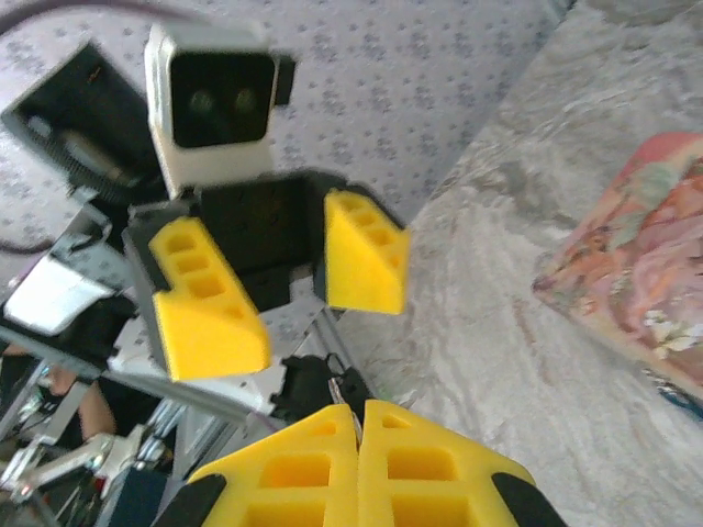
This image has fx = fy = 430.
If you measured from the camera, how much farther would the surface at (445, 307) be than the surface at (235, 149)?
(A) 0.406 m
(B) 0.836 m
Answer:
A
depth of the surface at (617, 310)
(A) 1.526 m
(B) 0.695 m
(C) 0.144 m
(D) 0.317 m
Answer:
D
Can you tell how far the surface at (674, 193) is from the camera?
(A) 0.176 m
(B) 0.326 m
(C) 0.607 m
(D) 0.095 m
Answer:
B
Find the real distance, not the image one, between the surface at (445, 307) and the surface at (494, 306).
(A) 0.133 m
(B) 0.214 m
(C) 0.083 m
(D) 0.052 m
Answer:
C
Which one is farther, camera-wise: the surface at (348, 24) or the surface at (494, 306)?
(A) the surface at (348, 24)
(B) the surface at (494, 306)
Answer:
A
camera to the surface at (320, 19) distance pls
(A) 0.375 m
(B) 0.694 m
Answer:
B
